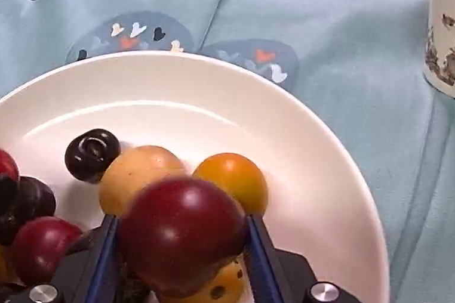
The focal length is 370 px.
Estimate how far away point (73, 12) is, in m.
0.302
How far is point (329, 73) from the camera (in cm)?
22.8
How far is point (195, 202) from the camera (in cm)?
10.9
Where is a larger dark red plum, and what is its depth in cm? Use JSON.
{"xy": [181, 227], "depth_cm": 10.6}
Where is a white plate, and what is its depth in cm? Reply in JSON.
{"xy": [187, 104], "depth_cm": 21.1}
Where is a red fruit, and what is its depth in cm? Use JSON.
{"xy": [41, 241], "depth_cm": 14.8}
